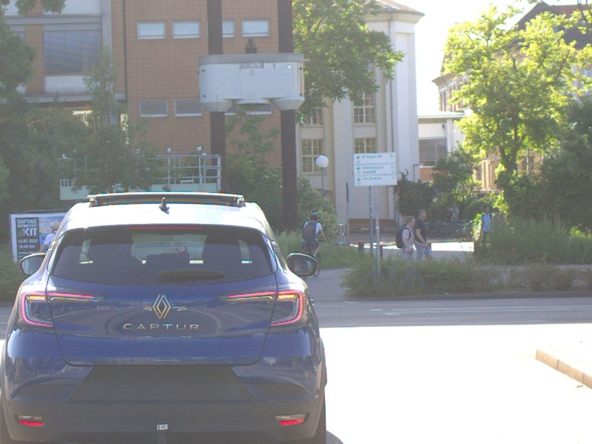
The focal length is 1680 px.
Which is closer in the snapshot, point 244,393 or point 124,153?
point 244,393

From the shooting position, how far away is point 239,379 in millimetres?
8450

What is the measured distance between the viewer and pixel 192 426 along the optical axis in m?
8.45

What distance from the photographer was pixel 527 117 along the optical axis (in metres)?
75.7

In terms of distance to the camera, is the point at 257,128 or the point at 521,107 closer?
the point at 257,128

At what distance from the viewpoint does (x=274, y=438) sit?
28.1ft

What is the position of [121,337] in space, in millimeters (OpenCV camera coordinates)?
(-886, 580, 8485)

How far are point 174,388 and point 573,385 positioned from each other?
6.55 metres

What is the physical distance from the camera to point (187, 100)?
3078 inches

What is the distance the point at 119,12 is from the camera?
78.0 m

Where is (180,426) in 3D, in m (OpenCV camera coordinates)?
(-0.58, 1.02, 8.45)

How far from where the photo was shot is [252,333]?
8.50 metres

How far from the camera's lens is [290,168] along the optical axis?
66176 millimetres

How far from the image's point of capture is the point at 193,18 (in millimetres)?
78232

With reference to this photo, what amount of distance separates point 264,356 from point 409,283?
1191 inches

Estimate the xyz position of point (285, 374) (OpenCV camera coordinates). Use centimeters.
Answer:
(-5, 77, 848)

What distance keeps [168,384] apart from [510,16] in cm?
7067

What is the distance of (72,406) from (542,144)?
70.7 m

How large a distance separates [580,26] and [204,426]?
66175mm

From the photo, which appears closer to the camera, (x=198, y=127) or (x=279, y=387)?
(x=279, y=387)

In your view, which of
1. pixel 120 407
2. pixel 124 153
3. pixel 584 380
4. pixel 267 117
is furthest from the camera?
pixel 267 117

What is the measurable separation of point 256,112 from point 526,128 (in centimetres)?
1512

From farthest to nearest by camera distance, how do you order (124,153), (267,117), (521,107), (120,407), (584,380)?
(521,107)
(267,117)
(124,153)
(584,380)
(120,407)
